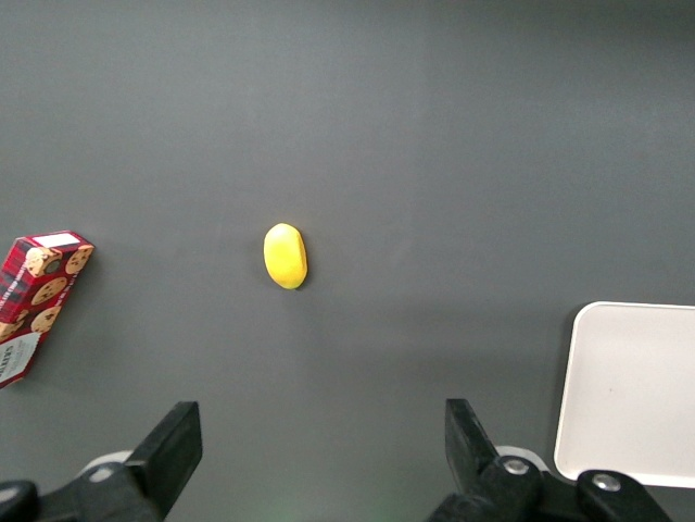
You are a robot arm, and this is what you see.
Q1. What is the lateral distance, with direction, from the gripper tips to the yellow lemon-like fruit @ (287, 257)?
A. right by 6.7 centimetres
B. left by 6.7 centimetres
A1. B

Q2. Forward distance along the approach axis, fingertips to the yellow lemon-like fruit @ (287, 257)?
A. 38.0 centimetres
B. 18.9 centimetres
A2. A

